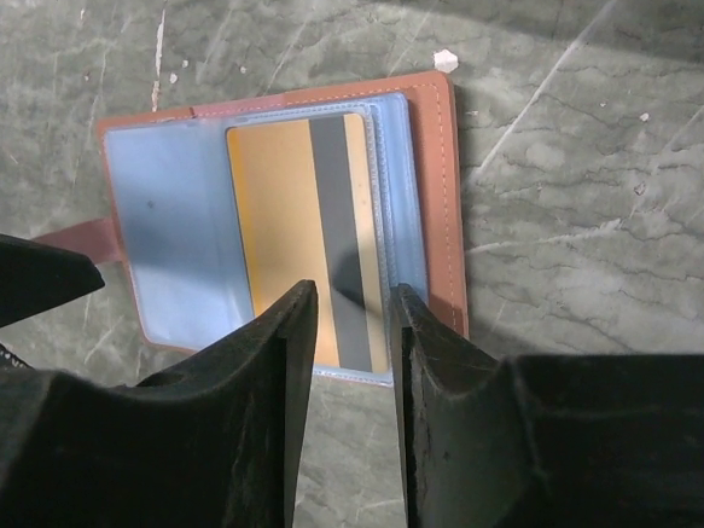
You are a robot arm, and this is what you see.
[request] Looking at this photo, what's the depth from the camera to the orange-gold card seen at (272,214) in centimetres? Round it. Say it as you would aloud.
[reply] sixteen centimetres
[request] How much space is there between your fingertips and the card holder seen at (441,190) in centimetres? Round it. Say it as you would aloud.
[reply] four centimetres
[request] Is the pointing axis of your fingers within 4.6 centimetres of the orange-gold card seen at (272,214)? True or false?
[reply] true
